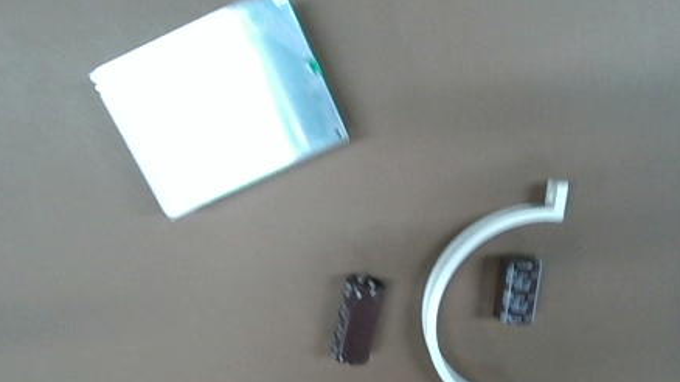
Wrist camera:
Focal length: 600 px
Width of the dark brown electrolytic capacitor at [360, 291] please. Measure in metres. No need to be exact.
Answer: 0.03 m
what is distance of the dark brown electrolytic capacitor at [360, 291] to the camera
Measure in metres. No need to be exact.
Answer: 0.42 m
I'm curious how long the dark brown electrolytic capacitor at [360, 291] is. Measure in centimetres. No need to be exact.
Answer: 7 cm
